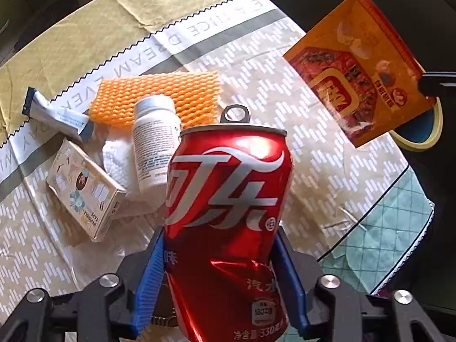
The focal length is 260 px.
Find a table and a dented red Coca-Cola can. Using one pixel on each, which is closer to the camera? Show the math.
Table: pixel (359, 184), depth: about 27.0 cm
Dented red Coca-Cola can: pixel (228, 225), depth: about 9.7 cm
Depths: 9.7 < 27.0
Answer: dented red Coca-Cola can
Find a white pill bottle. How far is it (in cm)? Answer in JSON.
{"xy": [155, 146], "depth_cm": 20.3}
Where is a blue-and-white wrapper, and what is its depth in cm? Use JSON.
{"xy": [57, 115], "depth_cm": 24.8}
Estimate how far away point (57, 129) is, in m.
0.256
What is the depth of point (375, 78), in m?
0.186
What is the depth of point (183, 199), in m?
0.101
